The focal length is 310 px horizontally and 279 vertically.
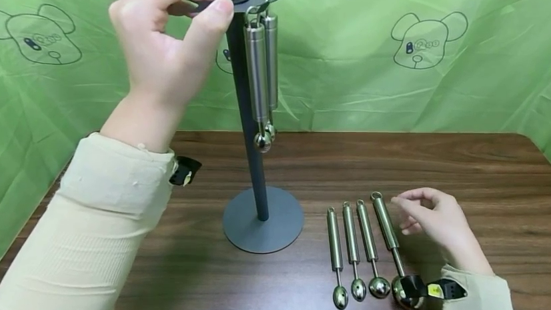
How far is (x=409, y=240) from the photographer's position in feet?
1.770

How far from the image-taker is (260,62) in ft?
0.836

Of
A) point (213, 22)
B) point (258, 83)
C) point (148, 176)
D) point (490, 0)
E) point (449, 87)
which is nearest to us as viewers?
point (213, 22)

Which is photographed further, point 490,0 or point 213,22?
point 490,0

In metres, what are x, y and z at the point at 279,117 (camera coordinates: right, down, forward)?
(0.010, -0.087, 0.644)

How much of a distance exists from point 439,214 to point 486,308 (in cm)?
12.0

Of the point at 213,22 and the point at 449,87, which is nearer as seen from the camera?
the point at 213,22

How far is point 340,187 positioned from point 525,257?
31.8 centimetres

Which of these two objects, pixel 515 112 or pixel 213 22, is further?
pixel 515 112

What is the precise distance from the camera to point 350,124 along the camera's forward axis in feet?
2.206

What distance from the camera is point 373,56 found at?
52.1 centimetres

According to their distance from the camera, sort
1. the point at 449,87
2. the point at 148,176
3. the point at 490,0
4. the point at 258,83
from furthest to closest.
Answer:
the point at 449,87
the point at 490,0
the point at 258,83
the point at 148,176

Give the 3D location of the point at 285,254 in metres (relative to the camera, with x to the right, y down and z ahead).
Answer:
(0.016, 0.176, 0.501)

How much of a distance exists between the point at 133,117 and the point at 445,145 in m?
0.648

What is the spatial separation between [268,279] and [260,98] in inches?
12.80

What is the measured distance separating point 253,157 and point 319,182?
0.226m

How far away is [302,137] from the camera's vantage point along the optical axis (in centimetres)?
68.3

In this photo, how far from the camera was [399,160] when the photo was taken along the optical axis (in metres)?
0.628

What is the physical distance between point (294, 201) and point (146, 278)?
26.3 cm

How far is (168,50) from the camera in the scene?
208 millimetres

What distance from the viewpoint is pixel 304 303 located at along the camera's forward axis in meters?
0.449

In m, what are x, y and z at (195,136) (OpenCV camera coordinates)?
(-0.175, -0.045, 0.696)

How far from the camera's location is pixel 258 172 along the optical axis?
1.395 feet
